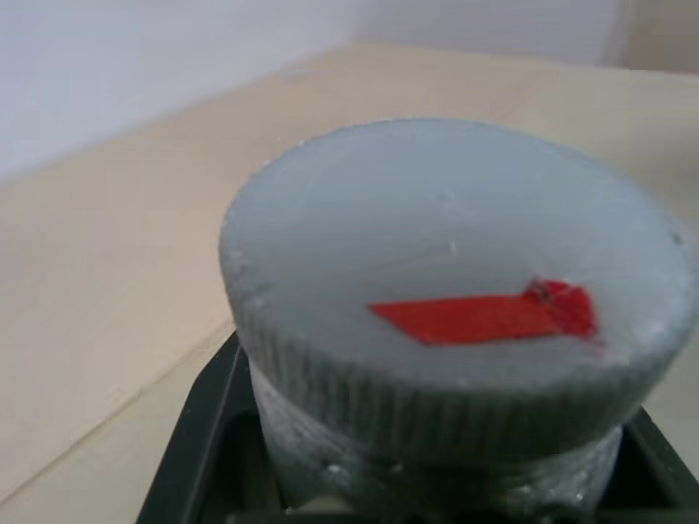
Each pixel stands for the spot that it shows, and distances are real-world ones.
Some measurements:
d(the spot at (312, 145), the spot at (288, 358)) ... 1.3 inches
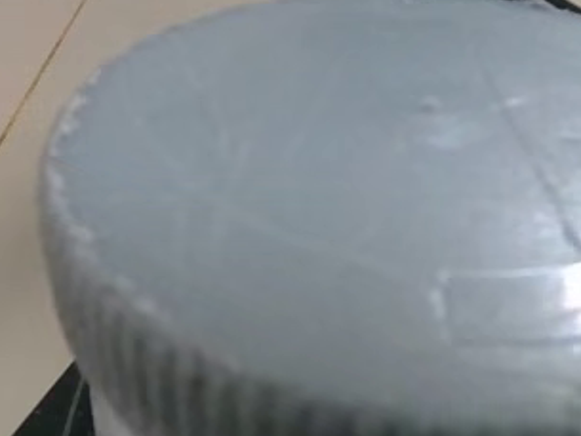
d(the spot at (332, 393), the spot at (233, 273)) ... 0.5 inches
